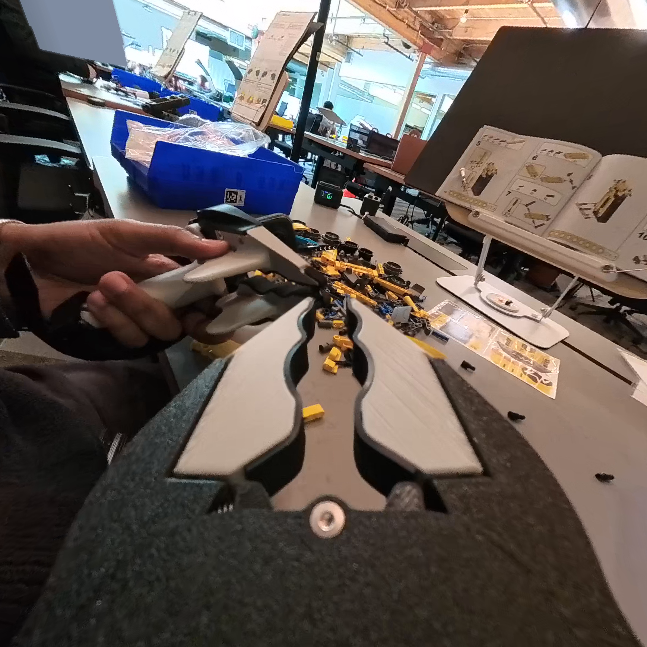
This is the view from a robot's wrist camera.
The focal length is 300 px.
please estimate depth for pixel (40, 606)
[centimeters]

4.7 cm

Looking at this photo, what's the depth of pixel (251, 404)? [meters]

0.080 m

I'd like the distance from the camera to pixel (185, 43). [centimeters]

192.5 cm

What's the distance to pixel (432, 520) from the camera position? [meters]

0.050 m

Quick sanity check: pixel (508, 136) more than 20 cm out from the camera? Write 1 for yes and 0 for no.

1

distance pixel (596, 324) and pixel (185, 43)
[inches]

163.7 in

